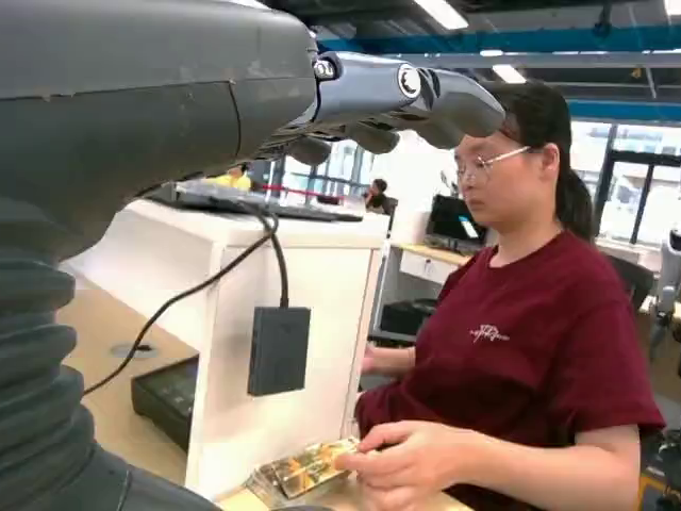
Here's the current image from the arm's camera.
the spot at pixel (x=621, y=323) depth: 57.4 centimetres.
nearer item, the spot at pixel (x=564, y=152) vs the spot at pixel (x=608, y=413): The spot at pixel (x=608, y=413).
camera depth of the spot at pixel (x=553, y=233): 71.9 centimetres.
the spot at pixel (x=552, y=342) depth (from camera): 60.7 centimetres.
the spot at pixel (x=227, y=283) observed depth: 40.0 centimetres.
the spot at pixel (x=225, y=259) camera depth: 39.6 centimetres.
